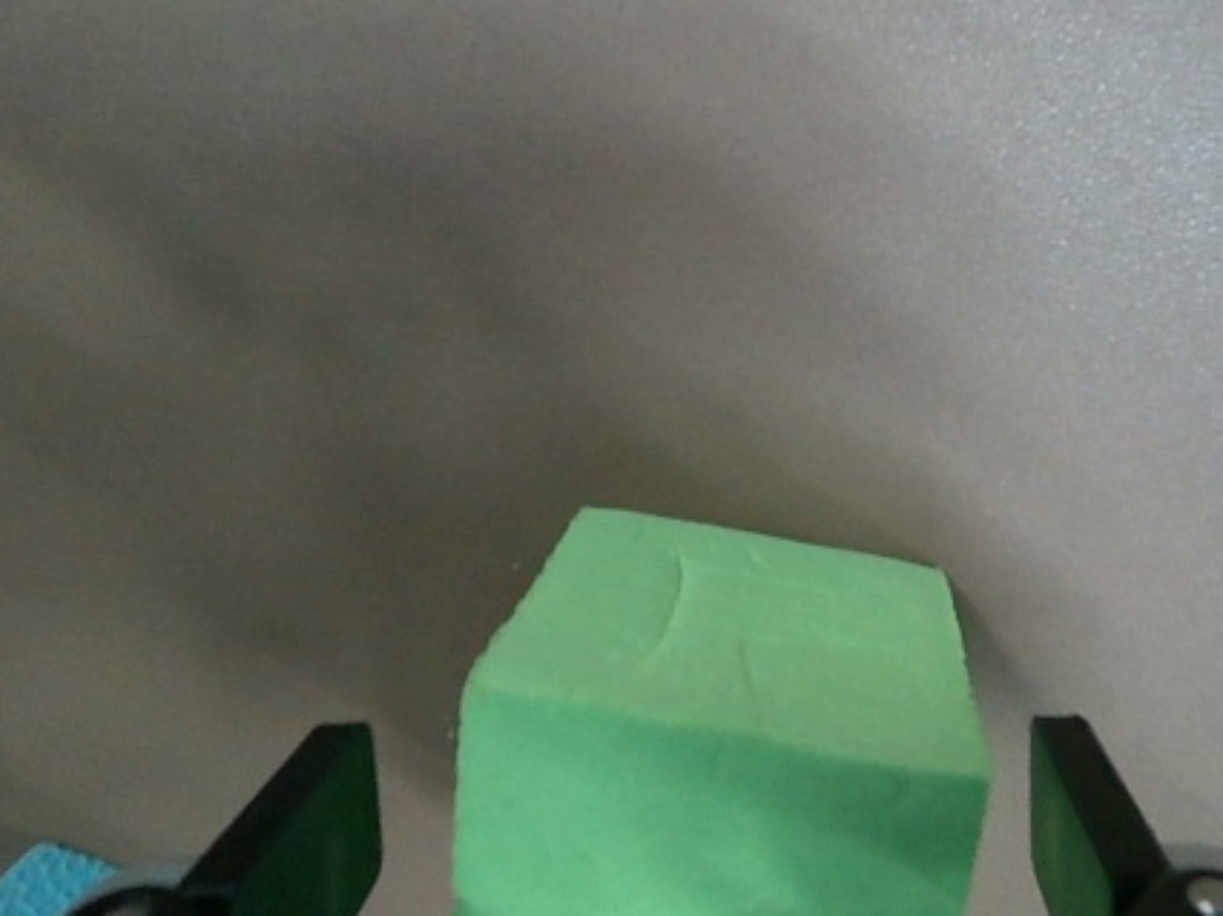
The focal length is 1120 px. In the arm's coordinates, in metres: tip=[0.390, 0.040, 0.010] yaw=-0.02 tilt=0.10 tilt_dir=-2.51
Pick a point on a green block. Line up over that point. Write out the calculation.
Green block: at (724, 762)
Where the gripper would land: (705, 733)
Offset right in the image ≈ 0.008 m
Offset up in the image ≈ 0.019 m (measured in the arm's xy plane; from this camera angle, the point appears below the landing spot)
Image right, in the arm's axes = (cos(yaw), sin(yaw)) = (cos(-0.02), sin(-0.02)) = (1.000, -0.020)
Image up, in the arm's axes = (-sin(yaw), cos(yaw)) = (0.020, 1.000)
Move = offset right × image right + offset up × image up = 0.008 × (1.000, -0.020) + 0.019 × (0.020, 1.000) = (0.008, 0.019) m
Goal = tip + move = (0.390, 0.040) + (0.008, 0.019) = (0.398, 0.059) m
Distance to move = √(0.008² + 0.019²) = 0.021 m
Already lined up (within 0.02 m)? 0.021 ≥ 0.02, so no
